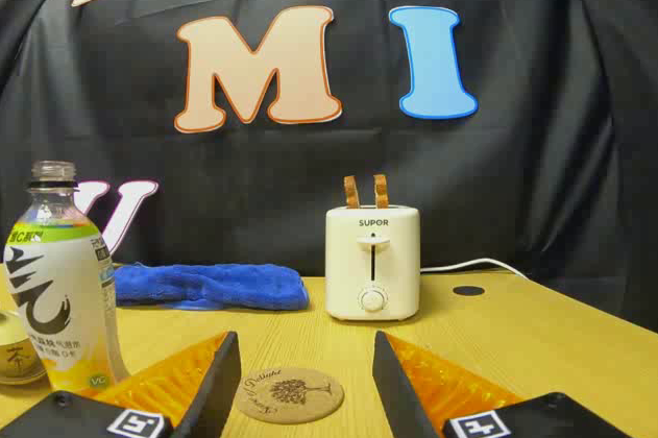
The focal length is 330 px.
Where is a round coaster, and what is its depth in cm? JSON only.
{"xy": [285, 394], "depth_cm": 24.7}
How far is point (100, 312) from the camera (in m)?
0.148
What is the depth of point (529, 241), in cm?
59.4
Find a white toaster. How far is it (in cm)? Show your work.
Position in the image: (372, 235)
Edges: (325, 263), (419, 263)
Size in the image = 419 - 325 = 94 px
Actual size ~ 12.2 cm
Depth = focal length * actual size / size in the image = 330 * 12.2 / 94 = 42.8 cm
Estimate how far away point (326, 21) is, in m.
0.683
